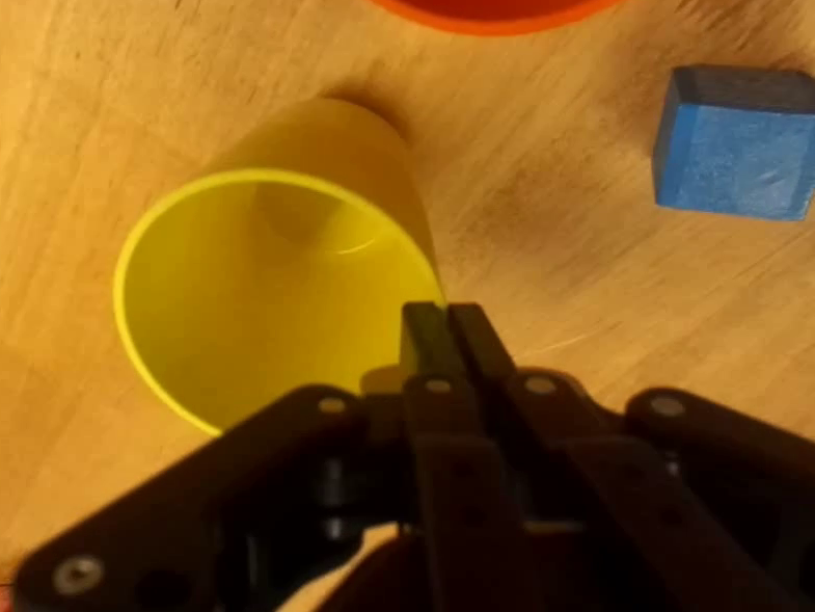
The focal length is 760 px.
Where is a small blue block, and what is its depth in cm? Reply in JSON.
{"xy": [748, 150], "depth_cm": 18.2}
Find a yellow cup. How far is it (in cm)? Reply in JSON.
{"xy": [260, 285], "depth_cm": 22.5}
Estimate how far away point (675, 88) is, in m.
0.20
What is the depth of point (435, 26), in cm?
13.7
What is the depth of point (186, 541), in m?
0.09
